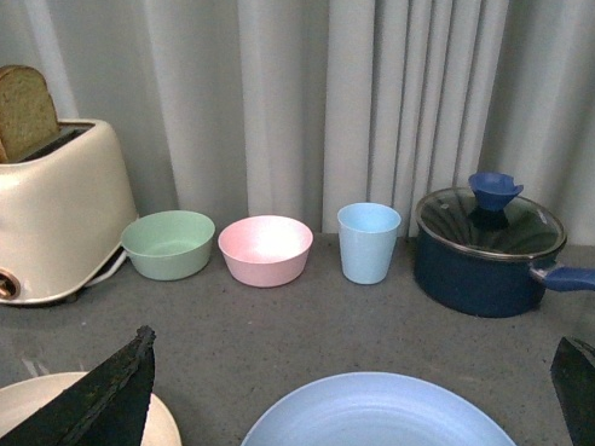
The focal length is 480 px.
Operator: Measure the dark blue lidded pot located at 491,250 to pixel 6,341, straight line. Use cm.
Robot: 51.9 cm
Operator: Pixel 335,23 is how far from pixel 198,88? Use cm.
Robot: 19.4 cm
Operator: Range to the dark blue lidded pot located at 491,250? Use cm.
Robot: 49.8 cm
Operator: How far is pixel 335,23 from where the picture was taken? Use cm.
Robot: 56.2 cm
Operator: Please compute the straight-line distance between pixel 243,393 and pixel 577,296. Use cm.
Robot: 41.1 cm
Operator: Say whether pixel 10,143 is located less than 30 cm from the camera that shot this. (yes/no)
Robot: no
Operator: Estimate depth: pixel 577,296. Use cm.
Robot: 56.3 cm
